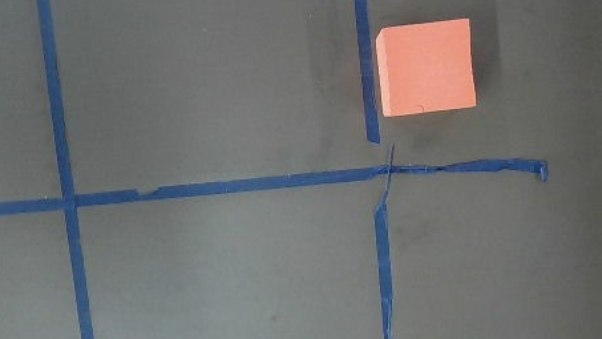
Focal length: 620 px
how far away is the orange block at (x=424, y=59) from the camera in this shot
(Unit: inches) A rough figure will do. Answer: It's about 17in away.
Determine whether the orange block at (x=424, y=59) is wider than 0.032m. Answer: yes
